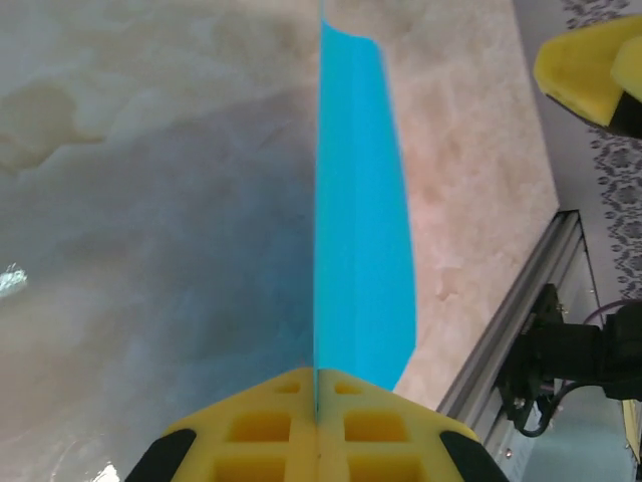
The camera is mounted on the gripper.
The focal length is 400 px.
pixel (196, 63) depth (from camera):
0.194 metres.
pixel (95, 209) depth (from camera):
0.159 metres.
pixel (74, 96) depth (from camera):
0.156 metres.
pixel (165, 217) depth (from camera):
0.178 metres.
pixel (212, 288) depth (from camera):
0.192 metres.
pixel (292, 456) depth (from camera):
0.057 metres.
